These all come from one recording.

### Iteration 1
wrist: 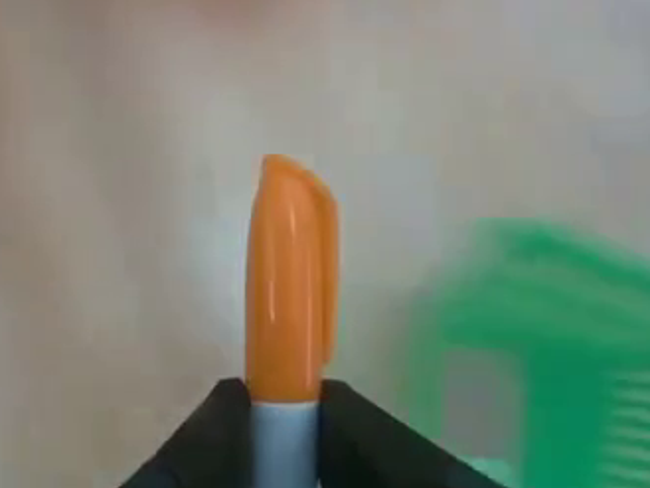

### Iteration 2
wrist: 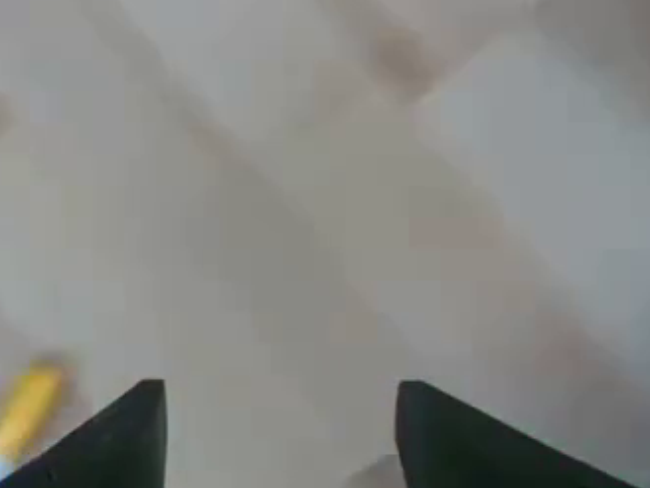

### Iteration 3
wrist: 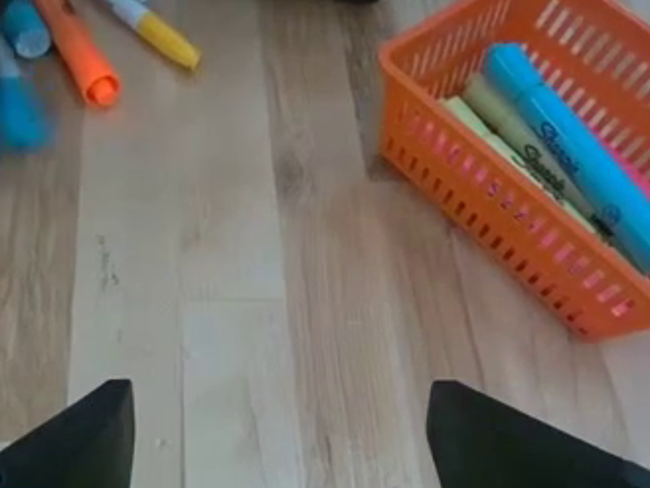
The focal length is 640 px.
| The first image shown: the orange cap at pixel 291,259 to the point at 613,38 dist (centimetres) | 25 |

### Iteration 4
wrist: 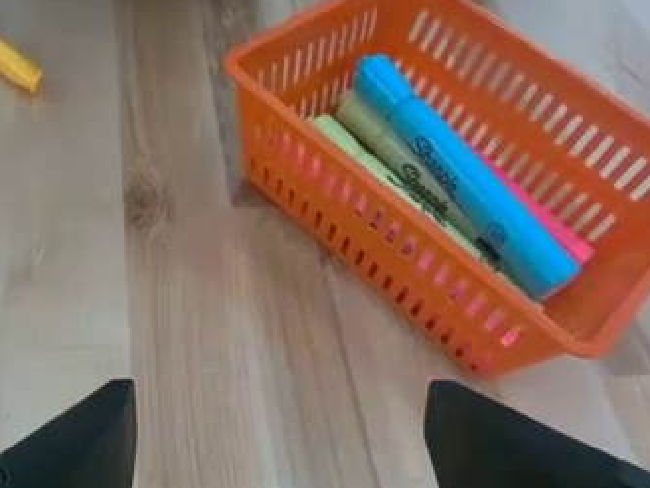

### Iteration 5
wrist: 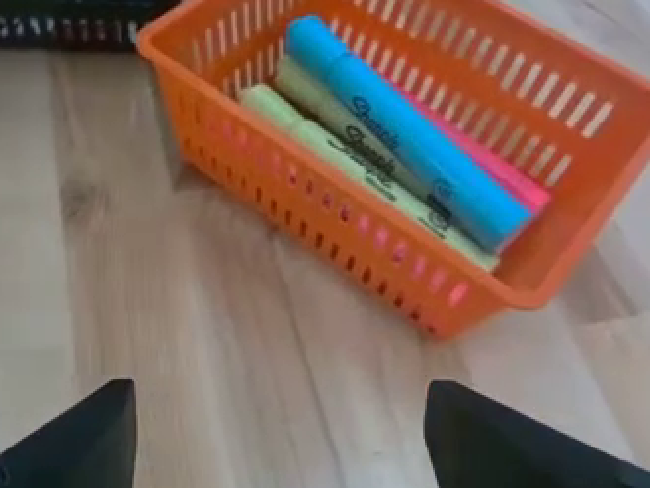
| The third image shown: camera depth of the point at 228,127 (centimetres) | 30 |
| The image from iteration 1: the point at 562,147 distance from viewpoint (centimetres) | 27 |
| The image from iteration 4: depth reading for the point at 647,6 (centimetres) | 43 |
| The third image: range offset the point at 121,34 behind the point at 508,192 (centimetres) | 6 |
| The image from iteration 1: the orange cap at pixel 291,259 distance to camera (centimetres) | 10 |
